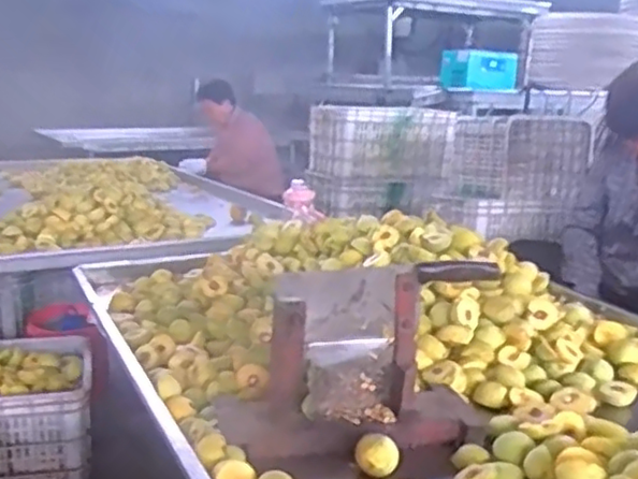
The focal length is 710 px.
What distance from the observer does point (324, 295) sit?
3.421 feet

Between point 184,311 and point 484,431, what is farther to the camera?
point 184,311

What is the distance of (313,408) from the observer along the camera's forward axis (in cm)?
106.6

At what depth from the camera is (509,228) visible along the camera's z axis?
7.585 ft

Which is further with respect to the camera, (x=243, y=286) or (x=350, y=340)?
(x=243, y=286)

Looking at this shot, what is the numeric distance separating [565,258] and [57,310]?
1.476m

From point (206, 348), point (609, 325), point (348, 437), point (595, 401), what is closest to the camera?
point (348, 437)

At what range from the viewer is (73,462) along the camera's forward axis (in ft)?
4.833

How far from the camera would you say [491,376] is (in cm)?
130.4

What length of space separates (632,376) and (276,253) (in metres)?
0.830

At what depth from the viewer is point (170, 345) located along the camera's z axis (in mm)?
1307

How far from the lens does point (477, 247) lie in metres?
1.556

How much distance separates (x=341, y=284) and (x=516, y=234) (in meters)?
1.408

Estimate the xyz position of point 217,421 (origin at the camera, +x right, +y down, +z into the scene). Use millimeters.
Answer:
(-155, 279, 1060)

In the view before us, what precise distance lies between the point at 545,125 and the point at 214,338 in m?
1.441

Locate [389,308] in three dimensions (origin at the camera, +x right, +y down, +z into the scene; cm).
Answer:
(10.7, 10.6, 108.0)

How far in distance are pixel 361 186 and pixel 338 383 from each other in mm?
1796

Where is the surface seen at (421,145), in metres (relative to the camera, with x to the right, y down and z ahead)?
(0.396, -0.363, 2.812)

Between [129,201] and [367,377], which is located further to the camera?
[129,201]

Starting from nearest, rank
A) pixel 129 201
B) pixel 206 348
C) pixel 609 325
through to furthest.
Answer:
pixel 206 348, pixel 609 325, pixel 129 201

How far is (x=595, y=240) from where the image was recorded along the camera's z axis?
6.884 feet

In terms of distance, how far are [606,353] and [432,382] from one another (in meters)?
0.434

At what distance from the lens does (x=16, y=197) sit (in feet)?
8.688
